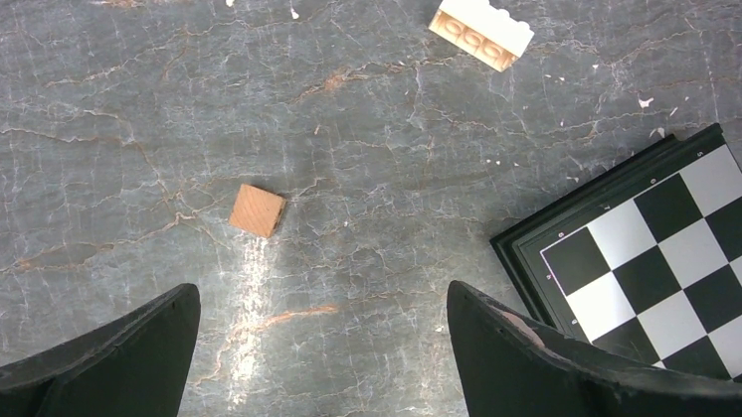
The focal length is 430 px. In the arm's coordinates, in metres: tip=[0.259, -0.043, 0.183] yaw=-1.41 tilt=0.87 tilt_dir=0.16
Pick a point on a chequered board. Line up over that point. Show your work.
Chequered board: pixel (647, 267)
Going straight down, the gripper lands at: (324, 262)
Error right in the picture ≈ 0.216 m
Error up in the picture ≈ -0.004 m
Picture right, in the arm's axes = (cos(yaw), sin(yaw)) = (cos(-1.41), sin(-1.41)) = (0.160, -0.987)
Picture up, in the arm's axes = (-sin(yaw), cos(yaw)) = (0.987, 0.160)
Move = error right × picture right + error up × picture up = 0.216 × (0.160, -0.987) + (-0.004) × (0.987, 0.160) = (0.031, -0.214) m
Goal = tip + move = (0.259, -0.043) + (0.031, -0.214) = (0.290, -0.257) m
Distance to move = √(0.031² + (-0.214)²) = 0.216 m
Lined up already (within 0.02 m)? 0.216 ≥ 0.02, so no
